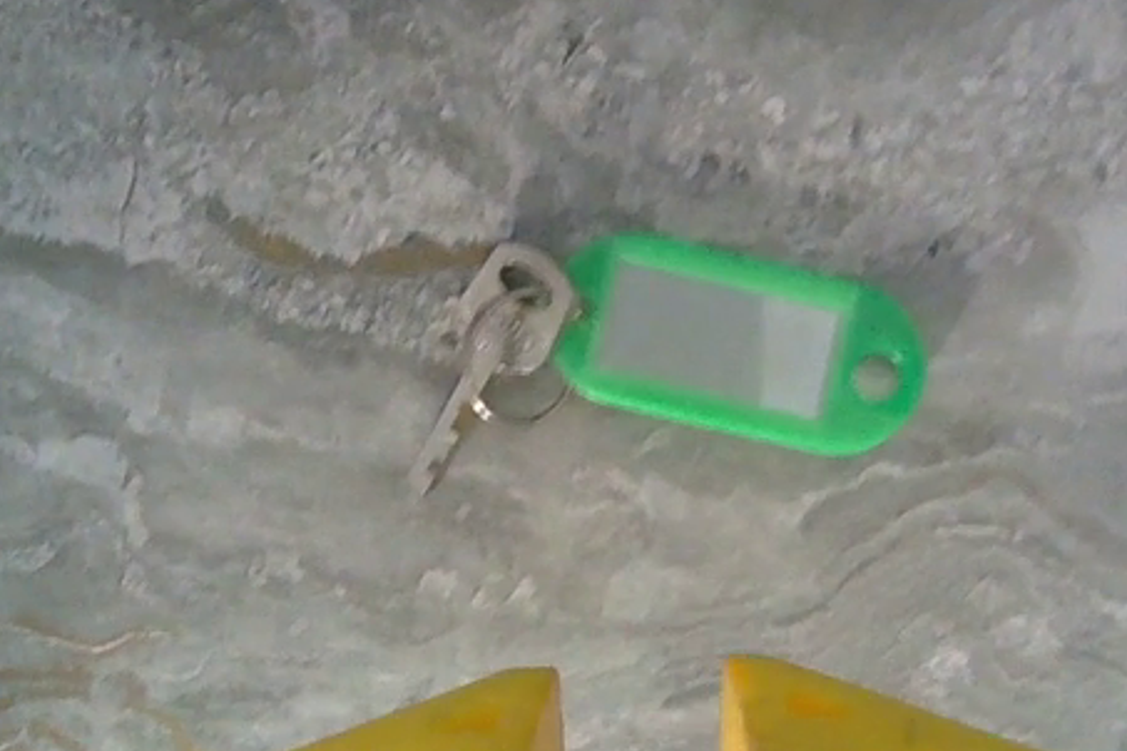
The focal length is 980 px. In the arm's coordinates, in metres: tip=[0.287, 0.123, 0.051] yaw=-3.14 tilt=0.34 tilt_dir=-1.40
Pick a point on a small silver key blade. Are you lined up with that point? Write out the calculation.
Small silver key blade: at (486, 361)
Spot straight below the gripper: (658, 575)
Gap right in the picture ~ -0.022 m
Gap up in the picture ~ 0.029 m
Picture right, in the arm's axes = (cos(yaw), sin(yaw)) = (cos(-3.14), sin(-3.14)) = (-1.000, -0.002)
Picture up, in the arm's axes = (-sin(yaw), cos(yaw)) = (0.002, -1.000)
Move = gap right * picture right + gap up * picture up = -0.022 * (-1.000, -0.002) + 0.029 * (0.002, -1.000) = (0.022, -0.029) m
Goal = tip + move = (0.287, 0.123) + (0.022, -0.029) = (0.309, 0.094) m
Distance to move = sqrt(0.022**2 + (-0.029)**2) = 0.036 m
Lined up (within 0.02 m)? 0.036 >= 0.02, so no
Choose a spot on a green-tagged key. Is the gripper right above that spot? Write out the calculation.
Green-tagged key: at (742, 341)
Spot straight below the gripper: (658, 575)
Gap right in the picture ~ 0.011 m
Gap up in the picture ~ 0.032 m
Picture right, in the arm's axes = (cos(yaw), sin(yaw)) = (cos(-3.14), sin(-3.14)) = (-1.000, -0.002)
Picture up, in the arm's axes = (-sin(yaw), cos(yaw)) = (0.002, -1.000)
Move = gap right * picture right + gap up * picture up = 0.011 * (-1.000, -0.002) + 0.032 * (0.002, -1.000) = (-0.011, -0.032) m
Goal = tip + move = (0.287, 0.123) + (-0.011, -0.032) = (0.276, 0.091) m
Distance to move = sqrt((-0.011)**2 + (-0.032)**2) = 0.034 m
Lined up (within 0.02 m)? 0.034 >= 0.02, so no
